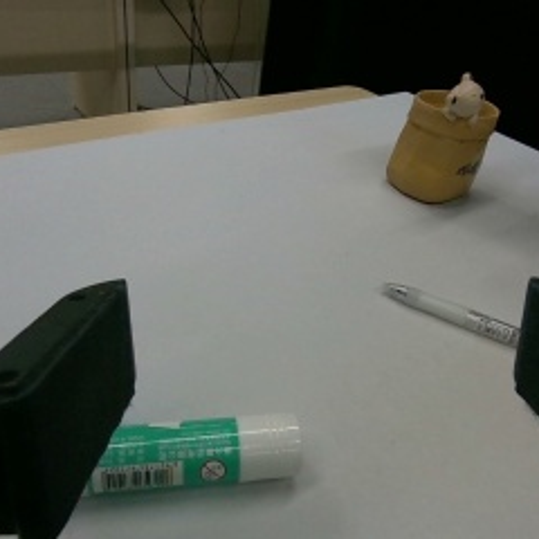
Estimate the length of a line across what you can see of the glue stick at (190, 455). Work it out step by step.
Actual size ≈ 2.4 cm
Opposite edges: (188, 420), (193, 485)
Size in pixels = √((193 - 188)² + (485 - 420)²) = 65 px
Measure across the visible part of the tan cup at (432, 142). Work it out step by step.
Actual size ≈ 6.7 cm
Opposite edges: (403, 131), (478, 161)
Size in pixels = √((478 - 403)² + (161 - 131)²) = 81 px
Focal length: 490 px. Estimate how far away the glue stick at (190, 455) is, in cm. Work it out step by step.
Distance from the camera = focal length × actual size / size in pixels = 490 × 2.4 / 65 = 18.1 cm
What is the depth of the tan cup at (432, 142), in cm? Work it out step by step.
Distance from the camera = focal length × actual size / size in pixels = 490 × 6.7 / 81 = 40.5 cm
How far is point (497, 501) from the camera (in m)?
0.213
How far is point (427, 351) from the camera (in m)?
0.281
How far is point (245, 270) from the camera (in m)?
0.316
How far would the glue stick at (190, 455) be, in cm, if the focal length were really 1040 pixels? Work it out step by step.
Distance from the camera = focal length × actual size / size in pixels = 1040 × 2.4 / 65 = 38.4 cm
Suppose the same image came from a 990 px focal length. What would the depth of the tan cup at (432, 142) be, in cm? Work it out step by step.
Distance from the camera = focal length × actual size / size in pixels = 990 × 6.7 / 81 = 81.9 cm
